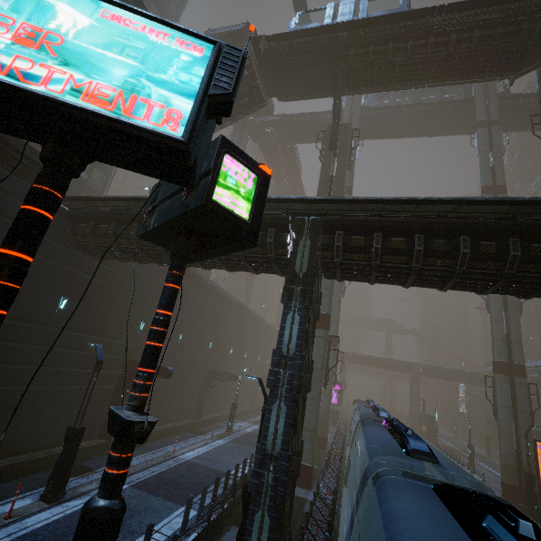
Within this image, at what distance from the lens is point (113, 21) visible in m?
2.93

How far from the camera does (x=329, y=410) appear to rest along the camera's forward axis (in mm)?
27466

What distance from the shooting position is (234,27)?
108ft

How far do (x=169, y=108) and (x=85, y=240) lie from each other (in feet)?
47.5

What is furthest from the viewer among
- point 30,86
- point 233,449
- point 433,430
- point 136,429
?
point 433,430

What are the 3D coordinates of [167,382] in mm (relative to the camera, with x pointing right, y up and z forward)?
(-8753, -9461, 24717)

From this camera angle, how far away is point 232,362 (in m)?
38.8

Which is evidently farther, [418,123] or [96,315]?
[418,123]

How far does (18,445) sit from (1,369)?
14.0ft

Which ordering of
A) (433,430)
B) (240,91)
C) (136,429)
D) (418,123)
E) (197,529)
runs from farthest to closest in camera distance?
(433,430) → (418,123) → (240,91) → (197,529) → (136,429)

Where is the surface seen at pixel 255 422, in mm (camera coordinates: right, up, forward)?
(-1769, -17459, 34000)

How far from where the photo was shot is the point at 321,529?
11818 mm

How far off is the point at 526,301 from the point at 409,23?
239 ft

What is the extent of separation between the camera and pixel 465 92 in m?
37.3

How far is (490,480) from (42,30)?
134 feet

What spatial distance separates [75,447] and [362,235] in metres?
13.8

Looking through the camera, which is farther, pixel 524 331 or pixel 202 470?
pixel 524 331

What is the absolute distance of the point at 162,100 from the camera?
2.83 metres

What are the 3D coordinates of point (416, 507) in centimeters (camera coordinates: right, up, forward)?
(237, -384, 483)

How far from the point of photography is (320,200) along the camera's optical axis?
10712mm

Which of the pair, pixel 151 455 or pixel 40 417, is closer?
pixel 40 417

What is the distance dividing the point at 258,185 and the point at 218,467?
18542 mm

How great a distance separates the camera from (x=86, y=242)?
14784 mm
